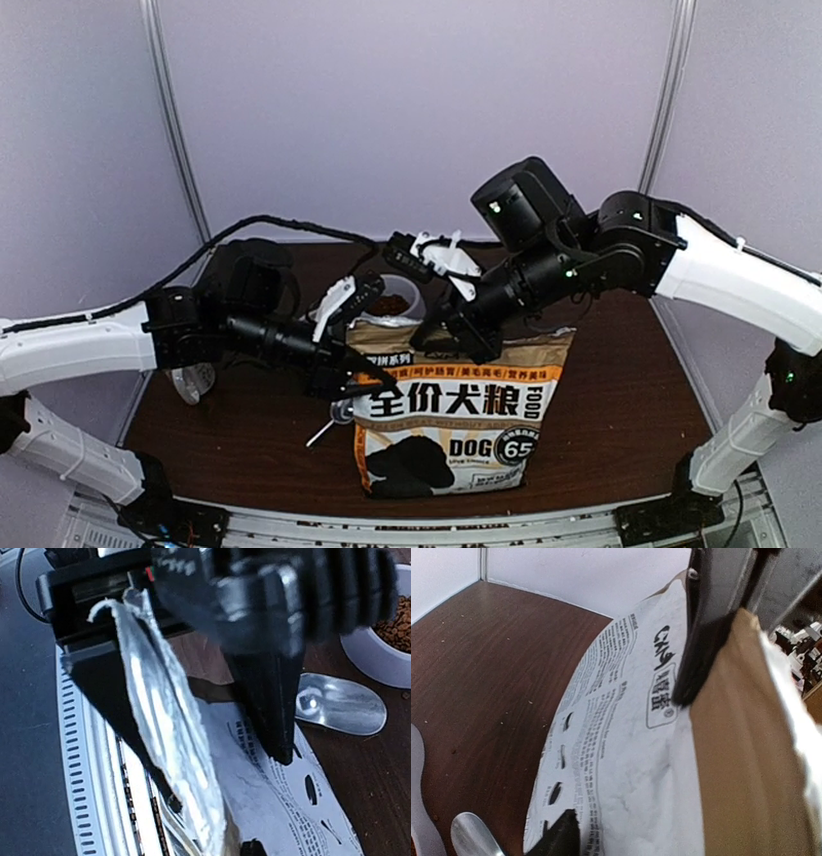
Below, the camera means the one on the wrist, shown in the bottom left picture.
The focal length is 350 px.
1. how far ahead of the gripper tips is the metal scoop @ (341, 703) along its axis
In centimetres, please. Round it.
24 centimetres ahead.
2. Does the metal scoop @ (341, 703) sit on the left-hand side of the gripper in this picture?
nope
